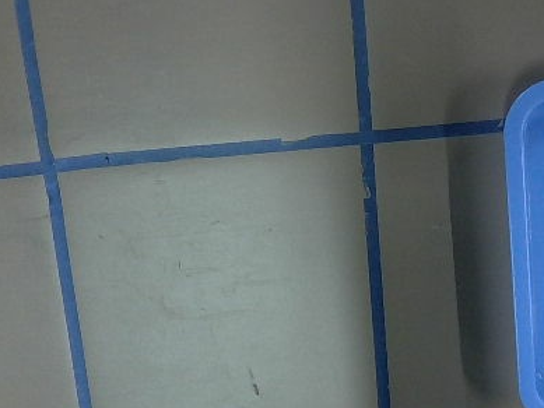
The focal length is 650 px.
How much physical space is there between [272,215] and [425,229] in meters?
0.12

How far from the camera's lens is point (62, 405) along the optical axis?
53.1 cm

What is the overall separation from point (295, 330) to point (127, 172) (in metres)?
0.18

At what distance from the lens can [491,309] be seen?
50.2 cm

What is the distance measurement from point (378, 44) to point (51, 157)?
259 mm

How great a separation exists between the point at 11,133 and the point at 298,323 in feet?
0.86

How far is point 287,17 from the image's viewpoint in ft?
1.57

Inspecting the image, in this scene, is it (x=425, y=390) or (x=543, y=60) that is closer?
(x=543, y=60)

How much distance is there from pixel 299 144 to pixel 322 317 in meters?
0.14

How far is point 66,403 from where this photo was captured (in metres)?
0.53

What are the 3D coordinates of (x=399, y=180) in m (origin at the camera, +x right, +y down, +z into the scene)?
(0.097, -0.018, 0.492)

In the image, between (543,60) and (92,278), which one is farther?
(92,278)

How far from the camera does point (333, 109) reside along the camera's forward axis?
19.16 inches

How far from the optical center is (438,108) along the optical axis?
48.2cm

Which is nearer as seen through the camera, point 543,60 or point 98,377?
point 543,60

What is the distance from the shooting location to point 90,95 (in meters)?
0.49

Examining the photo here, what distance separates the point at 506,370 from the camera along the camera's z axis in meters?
0.51

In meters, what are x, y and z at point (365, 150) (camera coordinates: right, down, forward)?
(0.071, -0.041, 0.490)

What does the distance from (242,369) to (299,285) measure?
0.08m

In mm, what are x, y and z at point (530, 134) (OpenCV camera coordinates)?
(195, -52, 480)

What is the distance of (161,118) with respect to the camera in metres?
0.49
